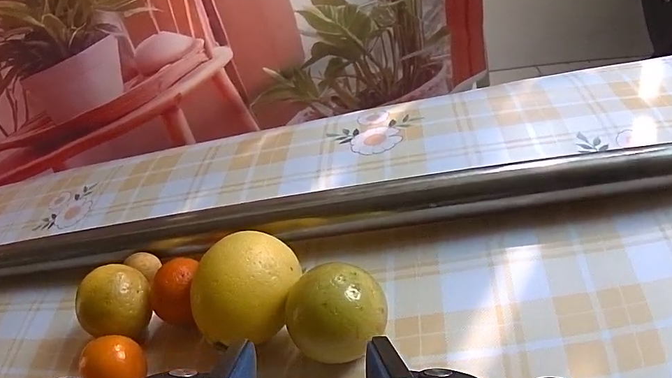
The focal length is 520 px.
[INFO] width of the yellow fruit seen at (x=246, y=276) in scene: 2 in
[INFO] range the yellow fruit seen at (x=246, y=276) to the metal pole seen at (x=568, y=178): 7 in
